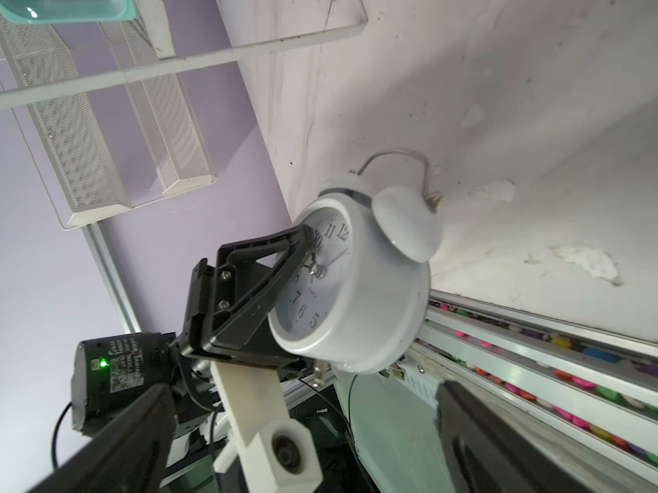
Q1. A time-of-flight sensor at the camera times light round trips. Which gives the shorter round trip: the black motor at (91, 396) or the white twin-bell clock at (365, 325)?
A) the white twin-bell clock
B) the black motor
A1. A) the white twin-bell clock

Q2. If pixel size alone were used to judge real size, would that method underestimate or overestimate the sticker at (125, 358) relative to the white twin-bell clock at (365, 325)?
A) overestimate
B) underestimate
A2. B) underestimate

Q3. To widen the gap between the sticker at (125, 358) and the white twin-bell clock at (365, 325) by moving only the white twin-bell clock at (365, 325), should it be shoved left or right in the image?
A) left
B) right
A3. B) right

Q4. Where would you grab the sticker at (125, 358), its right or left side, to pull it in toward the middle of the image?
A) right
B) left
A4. A) right

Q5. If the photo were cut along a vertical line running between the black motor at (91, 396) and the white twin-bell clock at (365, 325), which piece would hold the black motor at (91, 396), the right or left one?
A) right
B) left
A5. B) left

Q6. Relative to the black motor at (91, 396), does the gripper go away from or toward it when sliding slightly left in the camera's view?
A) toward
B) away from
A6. A) toward

